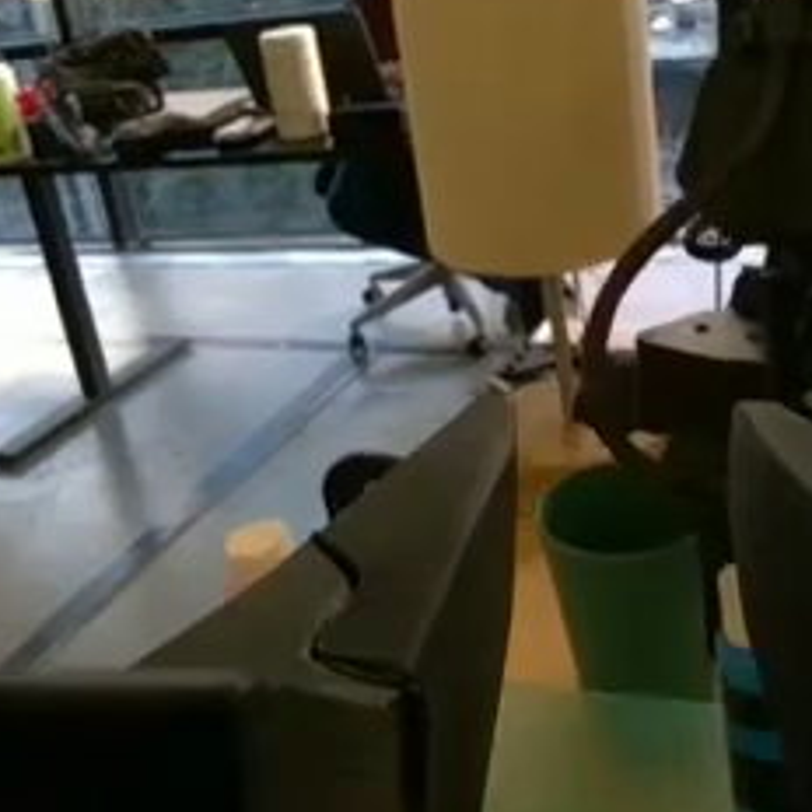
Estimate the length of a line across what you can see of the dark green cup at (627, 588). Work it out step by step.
Physical span ≈ 6.6 cm
Edges: (562, 605), (701, 570)
Span in pixels = sqrt((701 - 562)^2 + (605 - 570)^2) = 143 px
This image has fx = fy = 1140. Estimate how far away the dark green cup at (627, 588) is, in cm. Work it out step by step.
Depth = focal length * physical span / span in pixels = 1140 * 6.6 / 143 = 52.6 cm
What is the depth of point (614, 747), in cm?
49.7
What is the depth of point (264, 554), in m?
0.453
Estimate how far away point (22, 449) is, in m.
2.913
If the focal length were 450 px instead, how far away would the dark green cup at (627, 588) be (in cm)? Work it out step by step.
Depth = focal length * physical span / span in pixels = 450 * 6.6 / 143 = 20.8 cm
